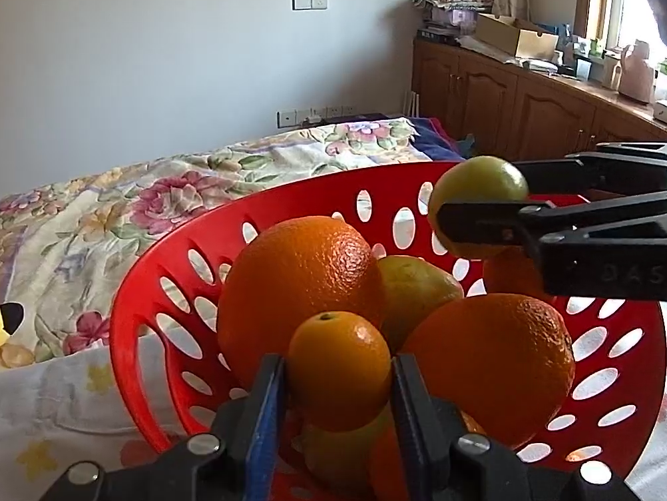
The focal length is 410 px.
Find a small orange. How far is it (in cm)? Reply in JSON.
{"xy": [336, 356], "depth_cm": 10.6}
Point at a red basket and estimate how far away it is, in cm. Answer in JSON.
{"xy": [606, 419], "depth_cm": 13.6}
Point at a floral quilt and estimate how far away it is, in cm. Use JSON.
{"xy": [58, 248], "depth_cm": 76.4}
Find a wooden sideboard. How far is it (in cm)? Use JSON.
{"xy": [517, 112], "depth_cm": 147.6}
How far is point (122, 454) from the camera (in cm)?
18.4
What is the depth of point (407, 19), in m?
1.86
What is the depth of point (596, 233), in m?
0.11
